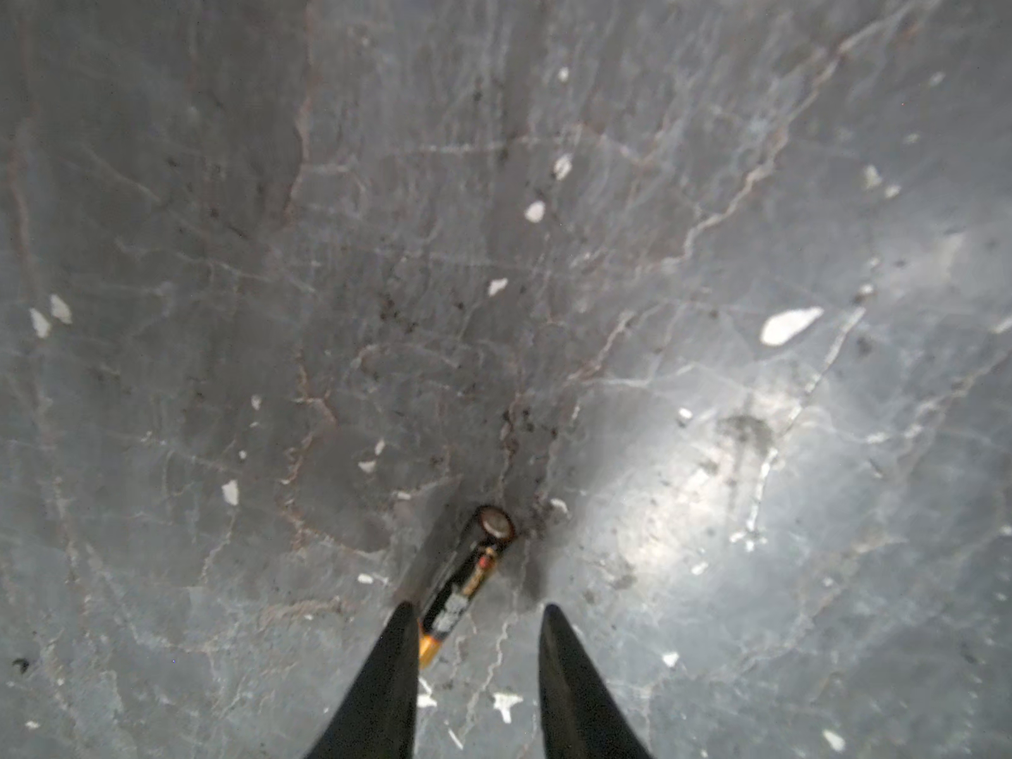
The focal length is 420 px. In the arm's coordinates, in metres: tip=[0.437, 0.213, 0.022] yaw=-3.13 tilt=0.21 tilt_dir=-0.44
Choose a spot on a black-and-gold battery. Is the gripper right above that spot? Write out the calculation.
Black-and-gold battery: pixel (470, 572)
Spot straight below the gripper: (482, 587)
Gap right in the image ≈ -0.001 m
Gap up in the image ≈ 0.013 m
Image right, in the arm's axes = (cos(yaw), sin(yaw)) = (cos(-3.13), sin(-3.13)) = (-1.000, -0.012)
Image up, in the arm's axes = (-sin(yaw), cos(yaw)) = (0.012, -1.000)
Move = gap right × image right + gap up × image up = -0.001 × (-1.000, -0.012) + 0.013 × (0.012, -1.000) = (0.001, -0.013) m
New position = tip + move = (0.437, 0.213) + (0.001, -0.013) = (0.438, 0.200) m
Length of the move = √(0.001² + (-0.013)²) = 0.013 m
Lined up (within 0.02 m)? 0.013 < 0.02, so yes
